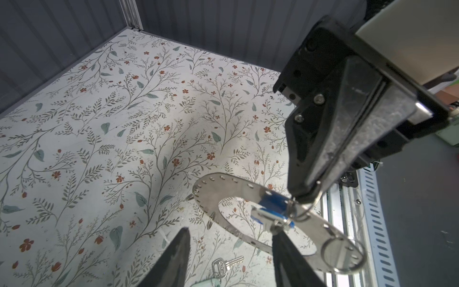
- From the wrist camera view, how far is the whitish-headed key seen at (220, 265) from the fingertips (metres)? Round it.
- 0.21 m.
